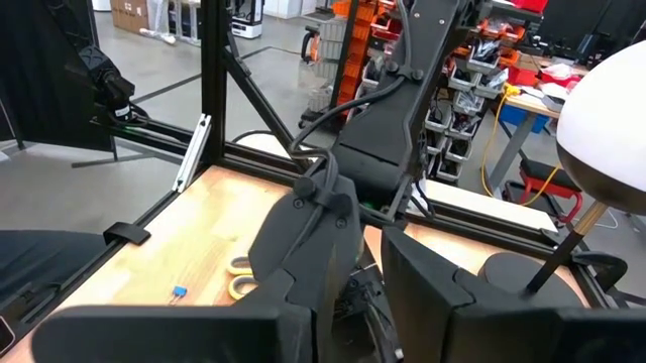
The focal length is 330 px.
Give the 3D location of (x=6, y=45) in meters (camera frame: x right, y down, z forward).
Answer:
(-1.613, -0.696, 1.628)

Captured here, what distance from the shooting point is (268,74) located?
12.250 ft

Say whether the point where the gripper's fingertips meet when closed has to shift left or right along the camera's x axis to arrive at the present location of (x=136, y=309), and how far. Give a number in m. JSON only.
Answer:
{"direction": "left", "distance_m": 0.031}

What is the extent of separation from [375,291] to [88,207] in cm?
182.9

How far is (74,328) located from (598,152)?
0.442 metres

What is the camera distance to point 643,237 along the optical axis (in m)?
2.350

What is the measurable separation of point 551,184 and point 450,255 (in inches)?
76.98

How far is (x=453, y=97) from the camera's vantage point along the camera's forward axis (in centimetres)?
201.3

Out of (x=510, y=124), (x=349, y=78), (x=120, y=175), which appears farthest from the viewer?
(x=510, y=124)

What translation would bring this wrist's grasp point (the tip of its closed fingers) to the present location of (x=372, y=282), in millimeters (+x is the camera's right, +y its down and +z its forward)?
(24, 53, 123)

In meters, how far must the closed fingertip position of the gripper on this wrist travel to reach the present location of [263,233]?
0.089

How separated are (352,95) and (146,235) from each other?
217.8 centimetres

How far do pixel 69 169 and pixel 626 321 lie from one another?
90.45 inches

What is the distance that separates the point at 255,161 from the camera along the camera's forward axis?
671 millimetres

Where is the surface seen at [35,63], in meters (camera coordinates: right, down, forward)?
(-1.514, -0.629, 1.676)

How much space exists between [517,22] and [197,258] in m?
2.038

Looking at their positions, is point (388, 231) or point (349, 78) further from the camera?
point (349, 78)

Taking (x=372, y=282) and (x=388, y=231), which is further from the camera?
(x=372, y=282)

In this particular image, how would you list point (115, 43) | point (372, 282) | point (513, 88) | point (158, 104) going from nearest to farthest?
point (372, 282) → point (513, 88) → point (158, 104) → point (115, 43)

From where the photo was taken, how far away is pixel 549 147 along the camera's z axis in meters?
3.267

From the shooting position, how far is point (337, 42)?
2.445 m

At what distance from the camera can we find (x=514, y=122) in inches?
134.03

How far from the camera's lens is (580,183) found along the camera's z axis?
1.248ft

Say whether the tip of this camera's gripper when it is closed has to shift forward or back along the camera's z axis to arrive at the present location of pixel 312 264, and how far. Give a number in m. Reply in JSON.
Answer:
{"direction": "back", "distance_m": 0.034}

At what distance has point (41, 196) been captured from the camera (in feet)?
5.263

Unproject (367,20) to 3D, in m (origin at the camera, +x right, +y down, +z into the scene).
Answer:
(0.291, -1.093, 2.168)
